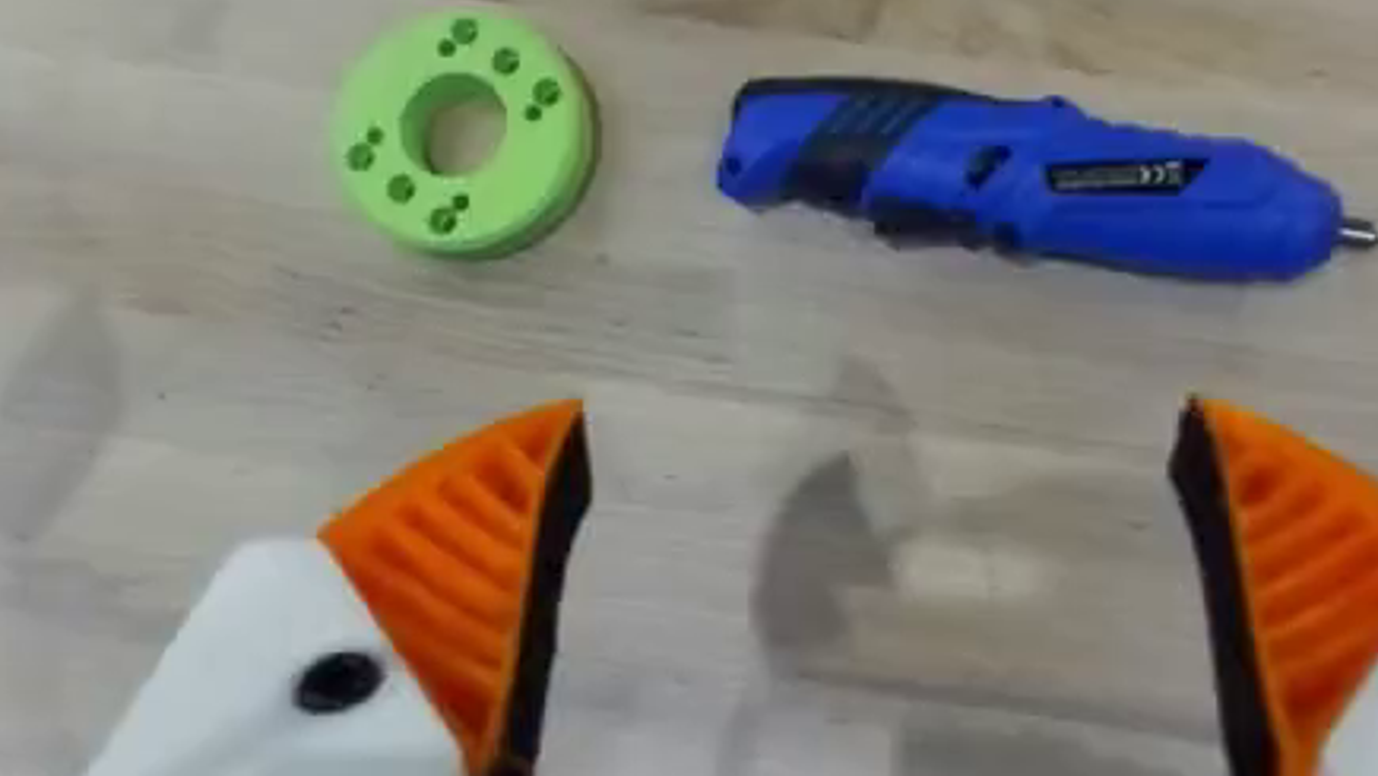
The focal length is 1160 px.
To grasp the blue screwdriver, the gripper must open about 4.6 centimeters.
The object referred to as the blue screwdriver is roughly 20.1 centimeters long.
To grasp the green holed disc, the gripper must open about 9.2 centimeters.
